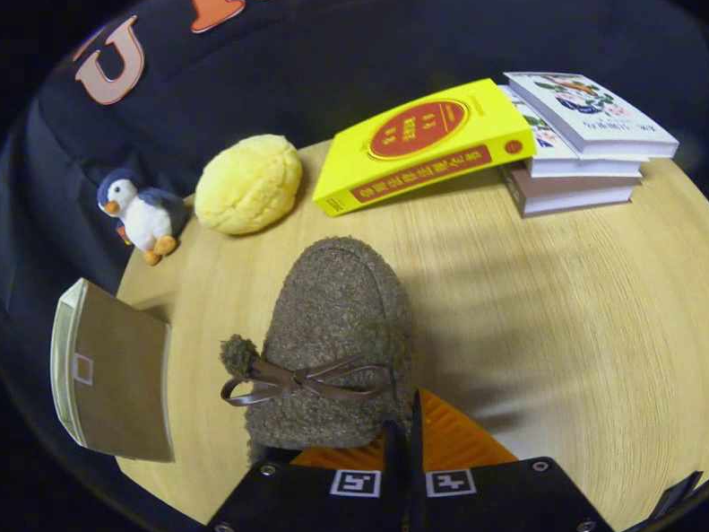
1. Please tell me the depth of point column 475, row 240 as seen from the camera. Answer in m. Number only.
0.276
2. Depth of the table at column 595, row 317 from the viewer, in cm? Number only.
18.4
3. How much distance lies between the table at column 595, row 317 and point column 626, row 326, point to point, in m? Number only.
0.034
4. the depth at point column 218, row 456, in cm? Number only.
25.2
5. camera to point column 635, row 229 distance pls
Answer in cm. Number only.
19.9
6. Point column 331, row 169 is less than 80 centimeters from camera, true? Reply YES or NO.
YES.
